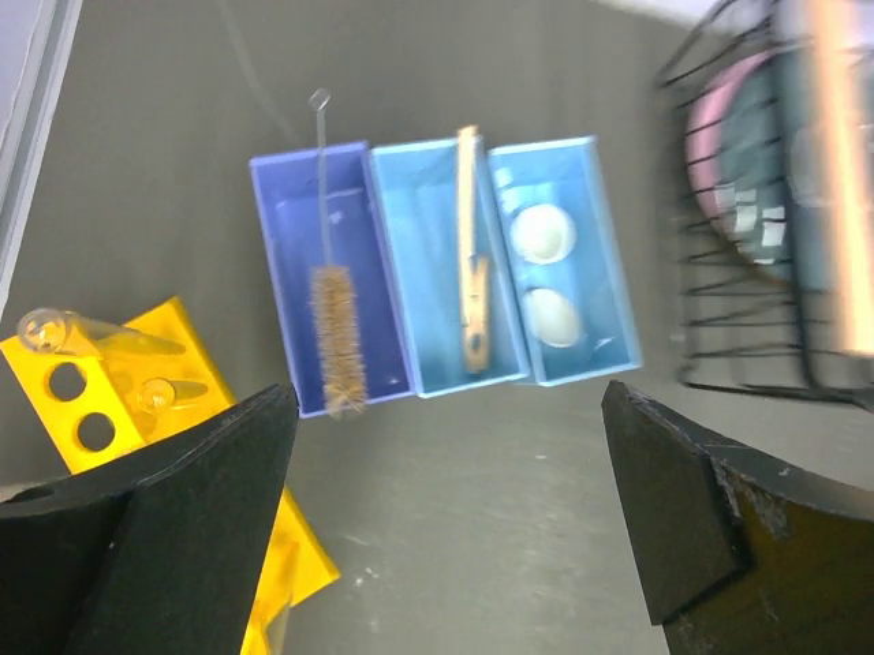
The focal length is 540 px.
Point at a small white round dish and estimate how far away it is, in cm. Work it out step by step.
Pixel: (541, 231)
Endpoints: (543, 204), (543, 264)
Size in pixels = 264 - 204 = 60 px
True size ~ 4.7 cm
Distance from the camera = focal length * true size / size in pixels = 540 * 4.7 / 60 = 42.3 cm
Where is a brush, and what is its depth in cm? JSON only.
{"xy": [342, 362], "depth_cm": 33.5}
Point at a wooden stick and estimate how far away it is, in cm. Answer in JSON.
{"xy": [848, 221], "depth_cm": 26.5}
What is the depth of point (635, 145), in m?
0.47
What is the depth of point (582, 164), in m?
0.39
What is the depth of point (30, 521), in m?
0.06
